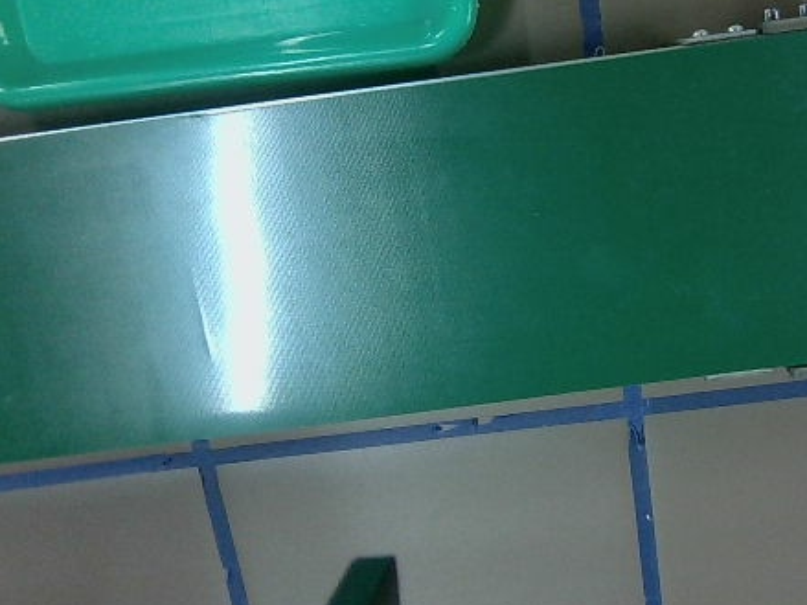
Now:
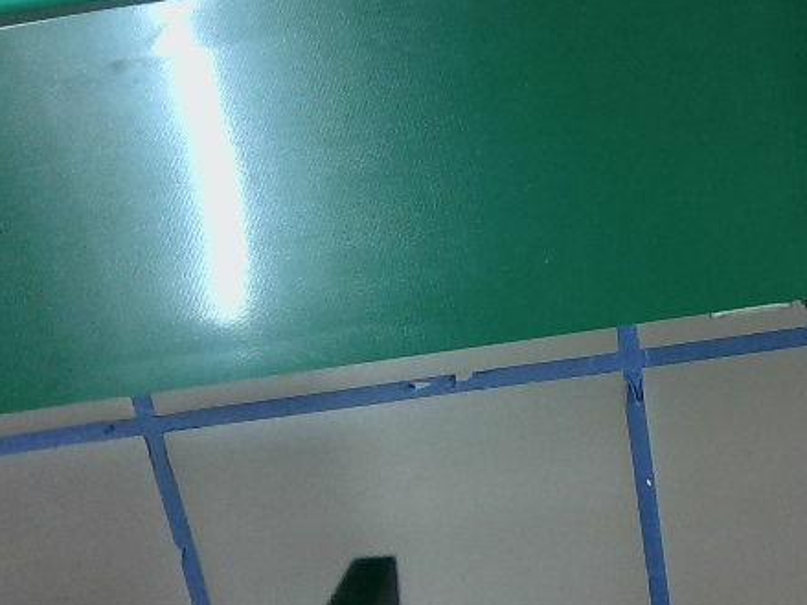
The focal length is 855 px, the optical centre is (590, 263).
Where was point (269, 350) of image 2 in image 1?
[322, 401]
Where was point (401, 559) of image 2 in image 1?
[424, 581]
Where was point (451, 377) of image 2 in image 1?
[474, 421]
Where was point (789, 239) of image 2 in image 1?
[774, 316]
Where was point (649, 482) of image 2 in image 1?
[648, 517]
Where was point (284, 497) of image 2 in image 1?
[321, 524]
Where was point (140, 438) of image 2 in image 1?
[195, 469]
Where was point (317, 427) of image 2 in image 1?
[353, 462]
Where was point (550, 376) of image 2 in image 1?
[562, 421]
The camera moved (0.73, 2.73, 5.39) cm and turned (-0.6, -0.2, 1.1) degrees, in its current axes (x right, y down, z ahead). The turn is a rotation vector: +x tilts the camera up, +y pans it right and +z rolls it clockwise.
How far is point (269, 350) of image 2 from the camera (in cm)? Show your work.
Same point in image 1: (322, 401)
Lens distortion: small
With the camera's turn undone = (322, 401) rotated by (0.6, 0.2, -1.1) degrees = (328, 397)
Shift in x = 328 - 269 = 59 px
Pixels from centre = 328 - 590 = -262 px
Depth = (focal length * move right - pixels from centre * move ahead) / shift = (855 * 0.73 - (-262) * 5.39) / 59 = (624.15 - (-1412.18)) / 59 = 2036.33 / 59 = 34.5 cm
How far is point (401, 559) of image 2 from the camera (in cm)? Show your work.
Same point in image 1: (424, 581)
Lens distortion: small
With the camera's turn undone = (424, 581) rotated by (0.6, 0.2, -1.1) degrees = (434, 574)
Shift in x = 434 - 401 = 33 px
Pixels from centre = 434 - 590 = -156 px
Depth = (focal length * move right - pixels from centre * move ahead) / shift = (855 * 0.73 - (-156) * 5.39) / 33 = (624.15 - (-840.84)) / 33 = 1464.99 / 33 = 44.4 cm
